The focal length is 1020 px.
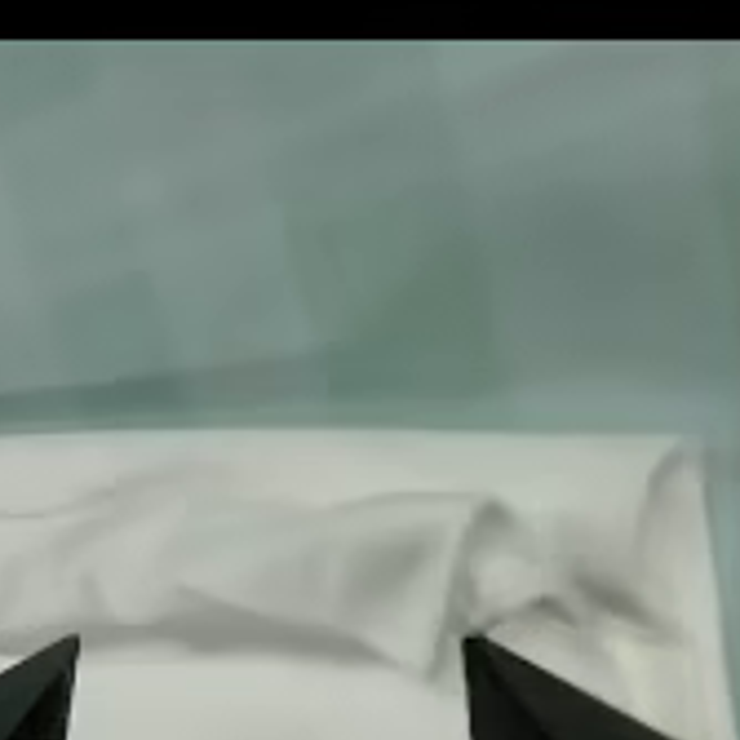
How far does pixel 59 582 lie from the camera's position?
0.931 ft

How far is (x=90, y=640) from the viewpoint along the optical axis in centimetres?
28.1

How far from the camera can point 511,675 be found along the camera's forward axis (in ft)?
0.569

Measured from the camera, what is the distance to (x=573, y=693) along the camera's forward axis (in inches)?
6.47
